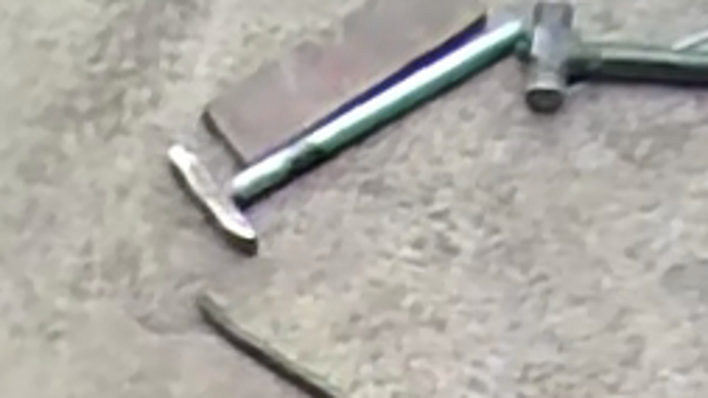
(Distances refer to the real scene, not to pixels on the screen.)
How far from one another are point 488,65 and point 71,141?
43.0cm

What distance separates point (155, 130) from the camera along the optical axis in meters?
1.72

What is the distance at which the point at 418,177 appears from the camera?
1.69 meters

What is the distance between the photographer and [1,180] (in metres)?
1.69

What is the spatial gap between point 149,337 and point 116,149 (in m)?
0.20

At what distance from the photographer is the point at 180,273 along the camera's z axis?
163.7 centimetres

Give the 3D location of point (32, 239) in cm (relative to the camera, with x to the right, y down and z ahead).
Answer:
(-31.2, 3.9, 163.9)

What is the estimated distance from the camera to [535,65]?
1712 mm

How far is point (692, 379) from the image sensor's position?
1.57 m

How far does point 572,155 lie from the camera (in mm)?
1689

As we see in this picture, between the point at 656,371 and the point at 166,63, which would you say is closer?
the point at 656,371

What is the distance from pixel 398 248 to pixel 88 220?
302 millimetres

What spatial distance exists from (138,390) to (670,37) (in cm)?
66.3

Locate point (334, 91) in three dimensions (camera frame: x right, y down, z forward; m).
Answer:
(-0.019, -0.104, 1.649)

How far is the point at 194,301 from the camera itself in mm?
1623

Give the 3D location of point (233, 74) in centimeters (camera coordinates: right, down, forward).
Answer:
(-12.3, -12.7, 174.1)

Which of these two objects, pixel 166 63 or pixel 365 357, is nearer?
pixel 365 357

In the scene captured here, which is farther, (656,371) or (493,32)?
(493,32)

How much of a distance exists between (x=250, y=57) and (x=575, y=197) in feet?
1.19

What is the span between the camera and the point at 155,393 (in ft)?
5.20

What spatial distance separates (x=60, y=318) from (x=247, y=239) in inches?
7.77
